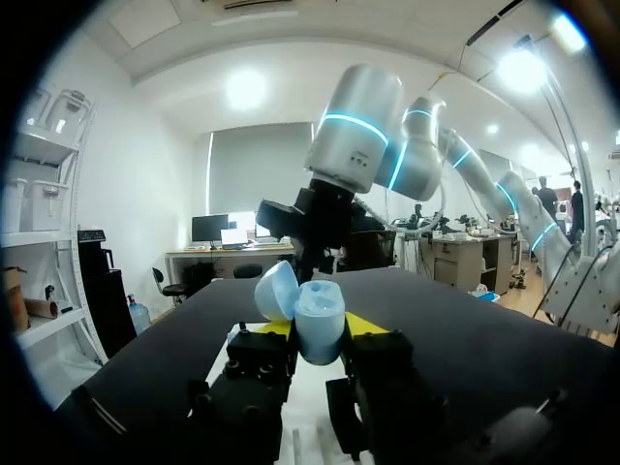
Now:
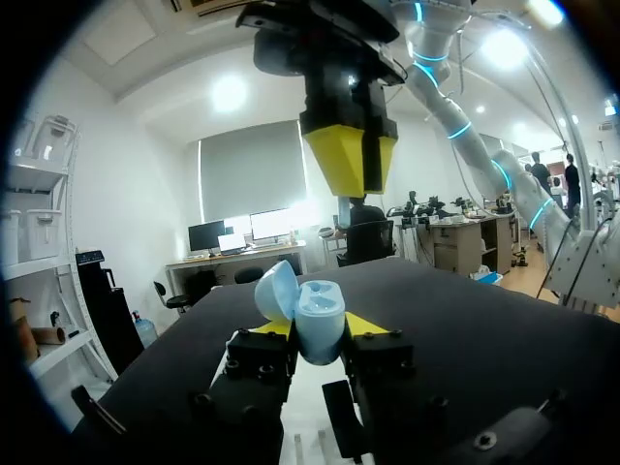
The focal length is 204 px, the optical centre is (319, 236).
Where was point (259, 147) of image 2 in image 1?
[270, 146]
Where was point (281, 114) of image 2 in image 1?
[297, 115]
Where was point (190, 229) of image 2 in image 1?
[194, 219]
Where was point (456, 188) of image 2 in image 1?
[463, 205]
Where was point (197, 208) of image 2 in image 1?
[203, 200]
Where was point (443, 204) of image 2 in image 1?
[447, 220]
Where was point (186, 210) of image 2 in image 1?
[192, 201]
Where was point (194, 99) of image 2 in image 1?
[212, 91]
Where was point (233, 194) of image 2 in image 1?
[240, 189]
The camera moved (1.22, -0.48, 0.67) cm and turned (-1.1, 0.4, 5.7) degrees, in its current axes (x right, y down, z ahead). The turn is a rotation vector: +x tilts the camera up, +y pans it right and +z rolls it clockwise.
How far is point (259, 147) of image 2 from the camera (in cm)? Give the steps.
Same point in image 1: (270, 146)
Lens distortion: too large to triangulate
Estimated depth: about 251.6 cm
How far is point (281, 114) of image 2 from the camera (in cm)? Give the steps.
Same point in image 1: (297, 115)
Lens distortion: too large to triangulate
Estimated depth: about 240.8 cm
